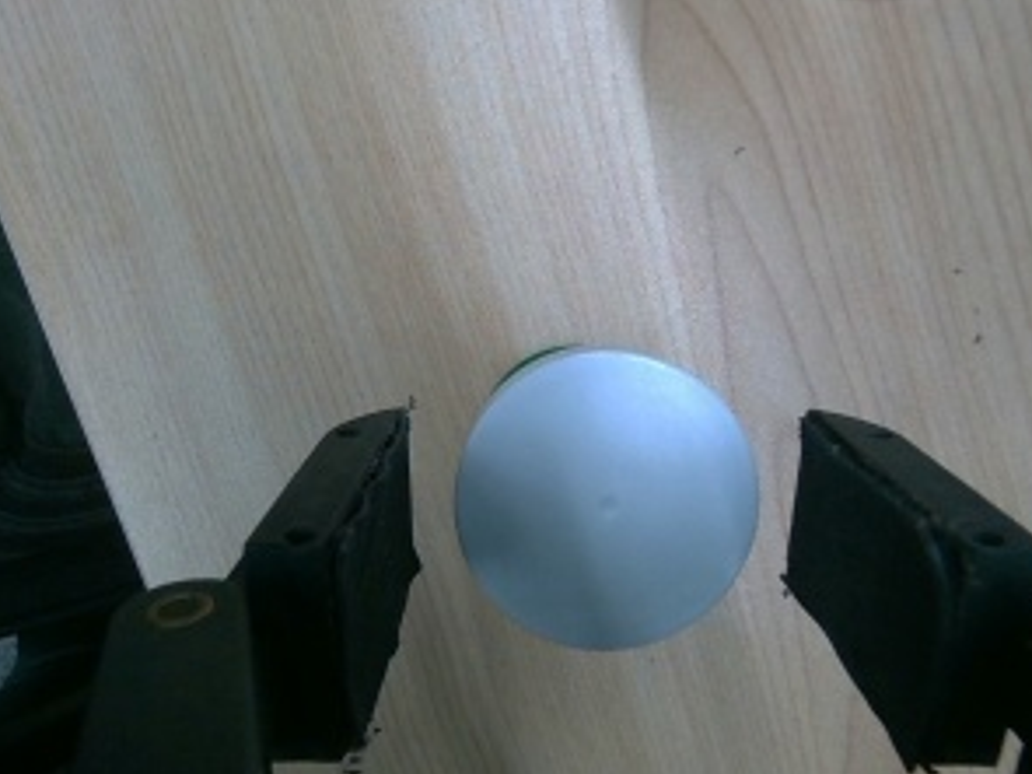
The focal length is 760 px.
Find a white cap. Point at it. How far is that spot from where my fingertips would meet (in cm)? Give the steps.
Where the fingertips would meet: at (597, 460), depth ~ 11.2 cm
White cap: at (606, 492), depth ~ 9.8 cm
Ahead = object depth - fingertip depth = 9.8 - 11.2 = -1.4 cm
Right of the fingertips ~ 0.0 cm
Down from the fingertips ~ 0.3 cm
Distance = sqrt(ahead**2 + right**2 + down**2) = sqrt((-1.4)**2 + 0.0**2 + 0.3**2) = 1.4 cm
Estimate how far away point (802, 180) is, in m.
0.147
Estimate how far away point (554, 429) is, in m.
0.098
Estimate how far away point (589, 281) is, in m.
0.148
